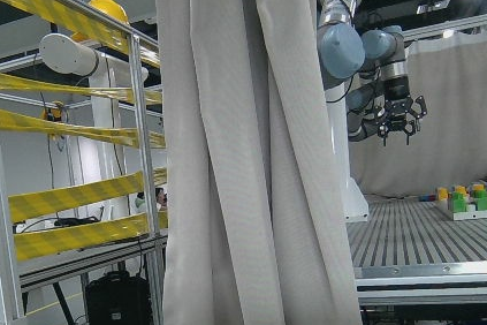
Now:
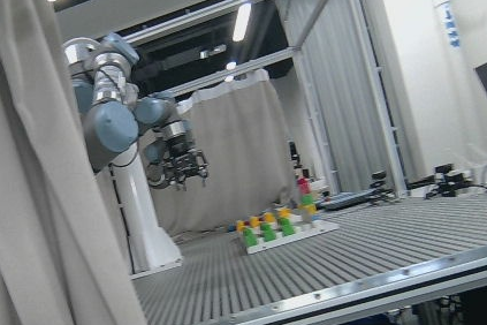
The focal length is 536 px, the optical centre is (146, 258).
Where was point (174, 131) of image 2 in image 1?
[396, 72]
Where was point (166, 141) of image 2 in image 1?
[381, 83]
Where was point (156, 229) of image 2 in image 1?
[347, 179]
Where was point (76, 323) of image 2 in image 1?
[274, 236]
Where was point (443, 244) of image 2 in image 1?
out of view
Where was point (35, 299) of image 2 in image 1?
[240, 203]
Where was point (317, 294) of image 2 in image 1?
out of view
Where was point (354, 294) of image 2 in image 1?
out of view
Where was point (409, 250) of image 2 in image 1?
out of view
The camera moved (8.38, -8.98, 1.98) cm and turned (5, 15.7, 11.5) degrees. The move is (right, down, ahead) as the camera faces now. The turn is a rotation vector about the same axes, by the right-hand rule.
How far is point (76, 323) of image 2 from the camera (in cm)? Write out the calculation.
Match in image 1: (274, 236)
Lens distortion: small
With the camera's turn undone = (274, 236) rotated by (-5, -15.7, -11.5) degrees = (123, 273)
Disparity in y = 273 - 323 = -50 px
Pixels from centre = 273 - 258 = 15 px
Depth = (focal length * move down - pixels from centre * move ahead) / disparity = (536 * (-8.98) - 15 * 1.98) / (-50) = (-4813.28 - 29.7) / (-50) = -4842.98 / (-50) = 96.9 cm
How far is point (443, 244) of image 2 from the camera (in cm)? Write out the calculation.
Match in image 1: out of view, so can't triangulate
Depth by eye: about 106.9 cm
